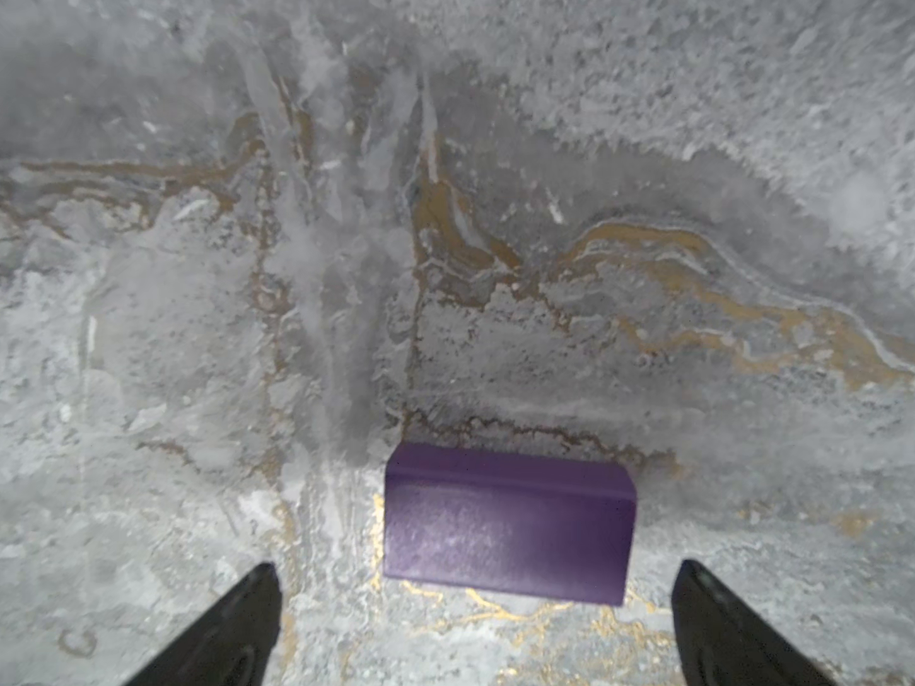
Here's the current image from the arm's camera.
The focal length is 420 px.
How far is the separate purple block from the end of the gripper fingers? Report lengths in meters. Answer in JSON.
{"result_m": 0.014}
